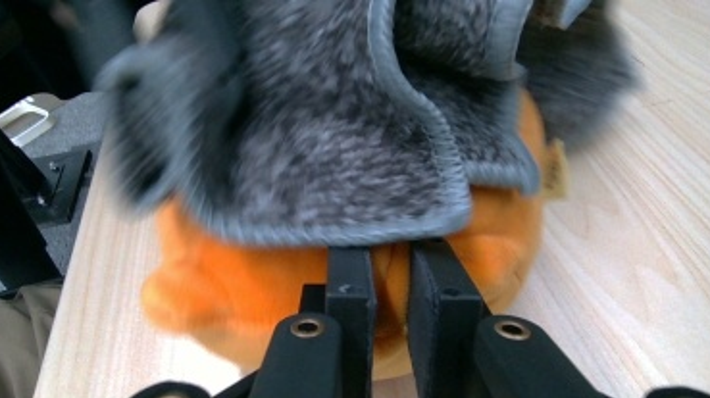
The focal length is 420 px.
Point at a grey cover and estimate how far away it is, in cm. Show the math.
Location: (374, 127)
Edge pixels: (114, 123), (516, 123)
Apparent size = 516 - 114 = 402 px
Real size ≈ 9.2 cm
Depth = focal length · real size / apparent size = 420 · 9.2 / 402 = 9.6 cm
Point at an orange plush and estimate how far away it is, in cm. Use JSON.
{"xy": [222, 287], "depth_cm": 9.2}
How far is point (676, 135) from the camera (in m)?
0.221
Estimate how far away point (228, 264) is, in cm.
9.2
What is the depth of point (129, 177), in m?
0.090
